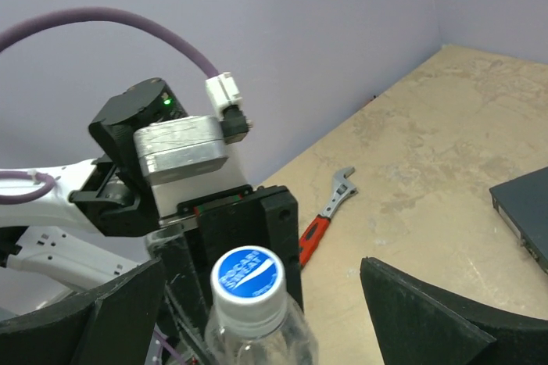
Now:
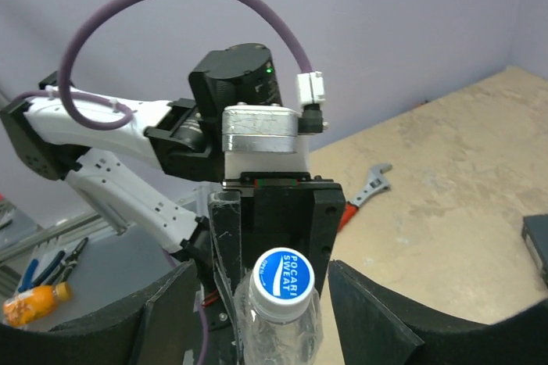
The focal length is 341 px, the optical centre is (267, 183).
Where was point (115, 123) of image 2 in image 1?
[30, 195]
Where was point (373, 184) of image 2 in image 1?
[339, 191]
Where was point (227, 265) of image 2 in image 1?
moved
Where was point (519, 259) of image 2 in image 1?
[498, 232]
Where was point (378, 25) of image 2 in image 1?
[306, 35]
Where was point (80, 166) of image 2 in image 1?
[19, 248]
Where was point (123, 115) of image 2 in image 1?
[43, 184]
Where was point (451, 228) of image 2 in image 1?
[425, 217]
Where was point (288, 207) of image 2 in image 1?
moved
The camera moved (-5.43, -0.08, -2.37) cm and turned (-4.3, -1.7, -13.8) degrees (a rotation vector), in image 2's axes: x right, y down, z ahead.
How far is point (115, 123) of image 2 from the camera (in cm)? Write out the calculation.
Match in image 1: (30, 195)
Lens distortion: small
Without the rotation = (30, 195) rotated by (4.3, 1.7, 13.8) degrees = (50, 115)
Shift in x = 50 − 115 = -65 px
Pixels from centre = 50 − 267 = -217 px
Depth = (focal length × move right − pixels from centre × move ahead) / shift = (341 × (-5.43) − (-217) × (-2.37)) / (-65) = (-1851.63 − 514.29) / (-65) = -2365.92 / (-65) = 36.4 cm
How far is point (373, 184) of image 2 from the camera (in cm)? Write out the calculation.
Match in image 1: (339, 191)
Lens distortion: small
Without the rotation = (339, 191) rotated by (4.3, 1.7, 13.8) degrees = (349, 184)
Shift in x = 349 − 373 = -24 px
Pixels from centre = 349 − 267 = 82 px
Depth = (focal length × move right − pixels from centre × move ahead) / shift = (341 × (-5.43) − 82 × (-2.37)) / (-24) = (-1851.63 − (-194.34)) / (-24) = -1657.29 / (-24) = 69.1 cm
